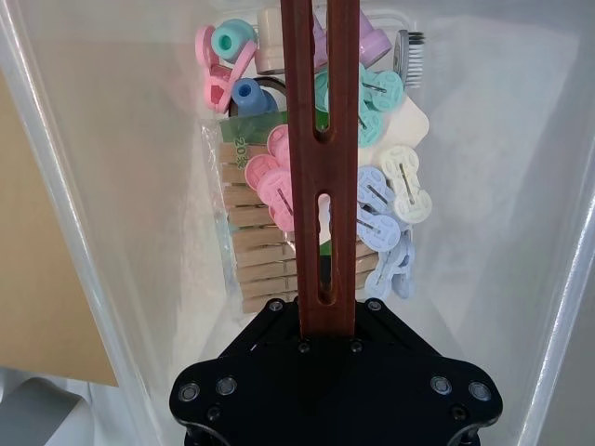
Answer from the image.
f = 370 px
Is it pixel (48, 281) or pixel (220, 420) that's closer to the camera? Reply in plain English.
Pixel (220, 420), by the look of it.
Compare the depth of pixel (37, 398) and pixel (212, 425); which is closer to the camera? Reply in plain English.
Closer: pixel (212, 425)
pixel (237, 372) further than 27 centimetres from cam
no
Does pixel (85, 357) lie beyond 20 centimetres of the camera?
yes
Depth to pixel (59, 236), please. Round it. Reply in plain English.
Depth: 40 centimetres.
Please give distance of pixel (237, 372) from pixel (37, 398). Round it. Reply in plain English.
The distance is about 54 centimetres.
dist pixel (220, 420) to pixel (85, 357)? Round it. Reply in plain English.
Roughly 45 centimetres.
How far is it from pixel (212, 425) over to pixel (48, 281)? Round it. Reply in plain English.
Looks like 42 centimetres.
